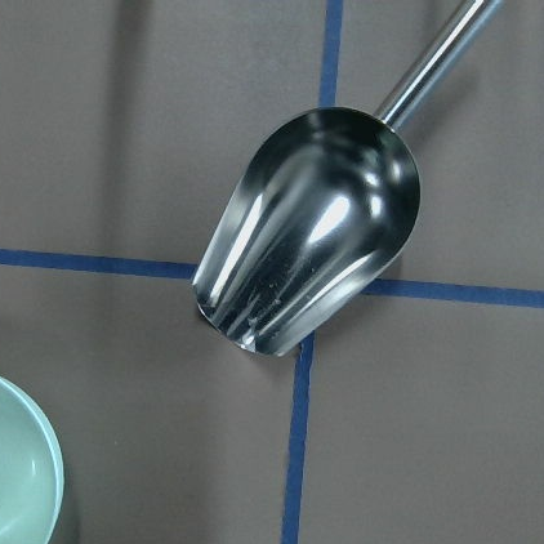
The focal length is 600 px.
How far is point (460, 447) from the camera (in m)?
0.355
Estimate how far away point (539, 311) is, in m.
0.354
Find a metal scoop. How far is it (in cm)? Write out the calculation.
Position in the image: (320, 213)
Opposite edges: (285, 124), (418, 201)
Apparent span = sqrt((418 - 285)^2 + (201 - 124)^2) = 154 px
Physical span ≈ 8.5 cm
Distance = focal length * physical span / apparent span = 600 * 8.5 / 154 = 33.1 cm
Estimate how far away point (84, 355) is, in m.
0.381
